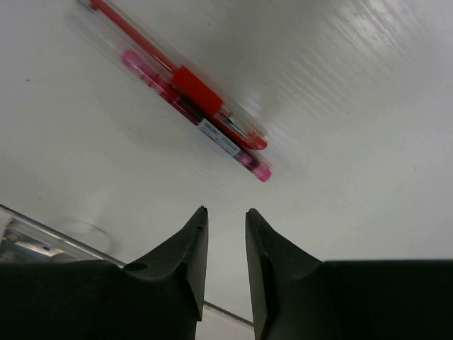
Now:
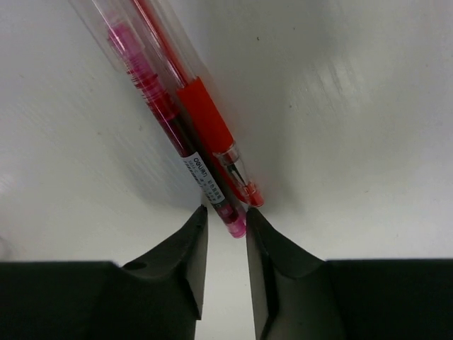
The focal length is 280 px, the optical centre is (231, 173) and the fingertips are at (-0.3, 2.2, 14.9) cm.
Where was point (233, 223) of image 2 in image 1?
[256, 169]
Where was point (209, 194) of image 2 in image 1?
[227, 149]
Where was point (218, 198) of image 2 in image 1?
[235, 150]
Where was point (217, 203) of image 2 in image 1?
[236, 155]
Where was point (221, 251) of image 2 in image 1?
[253, 196]
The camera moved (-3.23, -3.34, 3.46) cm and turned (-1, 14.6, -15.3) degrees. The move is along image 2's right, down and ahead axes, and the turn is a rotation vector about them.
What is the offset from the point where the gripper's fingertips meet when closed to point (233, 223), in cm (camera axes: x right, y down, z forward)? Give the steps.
In image 1: (256, 169)
Lens distortion: small
With the camera's turn undone = (256, 169) rotated by (1, -14.6, 15.3) degrees = (186, 161)
Disparity in y = 161 - 223 = -62 px
Pixels from centre = 161 - 173 = -12 px
Depth = (focal length * move down - pixels from centre * move ahead) / disparity = (280 * (-3.34) - (-12) * 3.46) / (-62) = (-935.2 - (-41.52)) / (-62) = -893.68 / (-62) = 14.4 cm
Right of the camera = (x - centre x) * depth / focal length = (233 - 231) * 14.4 / 280 = 0.1 cm
Down from the camera = (y - centre y) * depth / focal length = (223 - 173) * 14.4 / 280 = 2.6 cm
From the fingertips = (right, down, depth) - fingertips = (0.1, 2.6, 14.4) - (-0.3, 2.2, 14.9) = (0.4, 0.4, -0.5) cm
Would closing now pinch that exact spot? yes
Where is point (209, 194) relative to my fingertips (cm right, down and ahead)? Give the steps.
In image 1: (227, 149)
Lens distortion: small
With the camera's turn undone = (227, 149) rotated by (1, -14.6, 15.3) degrees = (162, 133)
Disparity in y = 133 - 194 = -61 px
Pixels from centre = 133 - 173 = -40 px
Depth = (focal length * move down - pixels from centre * move ahead) / disparity = (280 * (-3.34) - (-40) * 3.46) / (-61) = (-935.2 - (-138.4)) / (-61) = -796.8 / (-61) = 13.1 cm
Right of the camera = (x - centre x) * depth / focal length = (209 - 231) * 13.1 / 280 = -1.0 cm
Down from the camera = (y - centre y) * depth / focal length = (194 - 173) * 13.1 / 280 = 1.0 cm
From the fingertips = (right, down, depth) - fingertips = (-1.0, 1.0, 13.1) - (-0.3, 2.2, 14.9) = (-0.7, -1.2, -1.8) cm
Would closing now pinch that exact spot? no
